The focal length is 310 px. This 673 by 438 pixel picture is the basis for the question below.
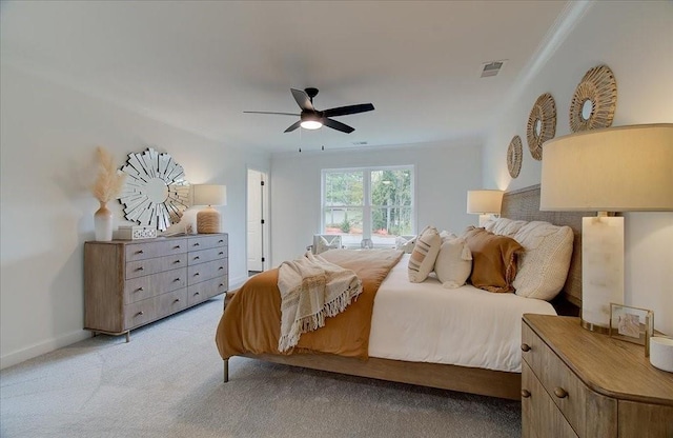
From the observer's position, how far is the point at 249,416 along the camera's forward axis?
1864mm

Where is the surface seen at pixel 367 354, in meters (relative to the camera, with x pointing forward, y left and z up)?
(1.95, -0.20, -0.87)

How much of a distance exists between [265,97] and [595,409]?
3.27 meters

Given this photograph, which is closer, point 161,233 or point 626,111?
point 626,111

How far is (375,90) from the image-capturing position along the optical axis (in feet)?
9.94

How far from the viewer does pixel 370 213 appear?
19.1 ft

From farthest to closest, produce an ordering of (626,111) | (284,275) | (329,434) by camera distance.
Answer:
1. (284,275)
2. (329,434)
3. (626,111)

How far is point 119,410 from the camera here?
1.92 meters

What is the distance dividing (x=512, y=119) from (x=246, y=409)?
359cm

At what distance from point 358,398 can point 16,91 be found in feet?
11.9

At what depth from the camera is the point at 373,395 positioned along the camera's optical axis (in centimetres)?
208

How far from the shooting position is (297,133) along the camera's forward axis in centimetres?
460

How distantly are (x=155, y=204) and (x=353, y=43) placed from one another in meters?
3.06

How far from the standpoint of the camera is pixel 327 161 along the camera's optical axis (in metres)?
6.00

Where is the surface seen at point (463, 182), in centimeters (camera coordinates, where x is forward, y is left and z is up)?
(524, -218, 62)

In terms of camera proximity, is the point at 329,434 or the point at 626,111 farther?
the point at 329,434

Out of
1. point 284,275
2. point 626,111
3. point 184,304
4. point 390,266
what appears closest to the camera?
point 626,111

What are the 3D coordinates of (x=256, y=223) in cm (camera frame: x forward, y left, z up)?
(631, 166, -10)

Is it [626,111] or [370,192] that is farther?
[370,192]

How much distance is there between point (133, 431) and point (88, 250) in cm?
203

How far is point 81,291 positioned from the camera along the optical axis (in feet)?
9.95

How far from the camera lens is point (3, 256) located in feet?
8.11

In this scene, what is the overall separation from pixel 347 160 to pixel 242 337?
4264mm
